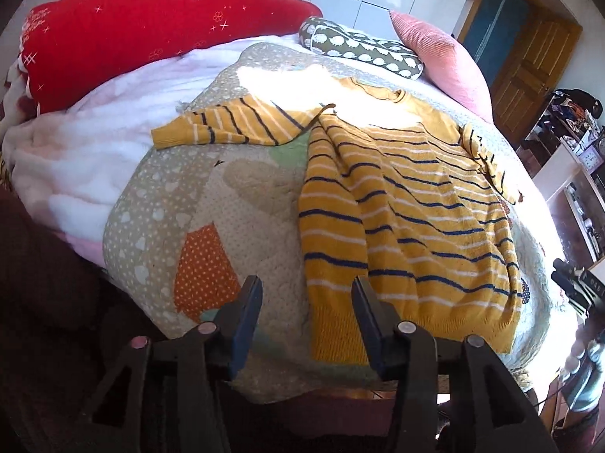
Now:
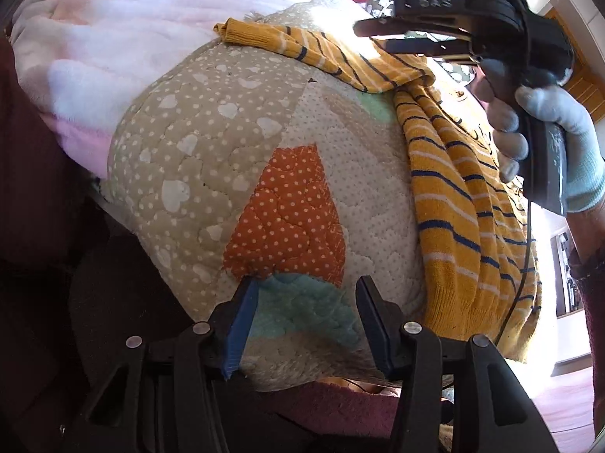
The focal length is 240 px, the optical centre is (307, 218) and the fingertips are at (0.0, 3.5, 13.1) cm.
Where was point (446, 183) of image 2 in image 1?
[326, 216]
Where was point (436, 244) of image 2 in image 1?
[310, 273]
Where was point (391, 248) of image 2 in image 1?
[280, 281]
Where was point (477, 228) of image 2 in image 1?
[364, 246]
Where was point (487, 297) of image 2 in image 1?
[394, 305]
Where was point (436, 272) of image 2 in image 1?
[311, 295]
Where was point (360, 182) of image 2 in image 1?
[249, 238]
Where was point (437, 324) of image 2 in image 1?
[321, 337]
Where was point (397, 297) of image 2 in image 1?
[295, 317]
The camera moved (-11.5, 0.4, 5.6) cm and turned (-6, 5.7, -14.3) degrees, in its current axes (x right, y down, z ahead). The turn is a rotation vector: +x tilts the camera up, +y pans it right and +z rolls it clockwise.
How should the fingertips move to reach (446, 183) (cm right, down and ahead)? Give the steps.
In image 1: (326, 216)
Lens distortion: too large to triangulate
Estimated depth ≈ 17.2 cm
Right of the camera ≈ 11.4 cm
Down from the camera ≈ -2.9 cm
From the fingertips = (right, down, depth) - fingertips = (11.4, -2.9, 17.2) - (0.0, 3.5, 13.1) = (11.4, -6.4, 4.1) cm
Would closing now pinch that exact spot? no
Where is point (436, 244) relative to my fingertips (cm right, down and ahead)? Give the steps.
In image 1: (310, 273)
Lens distortion: too large to triangulate
Estimated depth ≈ 15.0 cm
Right of the camera ≈ 9.0 cm
Down from the camera ≈ 1.8 cm
From the fingertips = (right, down, depth) - fingertips = (9.0, 1.8, 15.0) - (0.0, 3.5, 13.1) = (9.0, -1.7, 1.9) cm
Would closing now pinch that exact spot? no
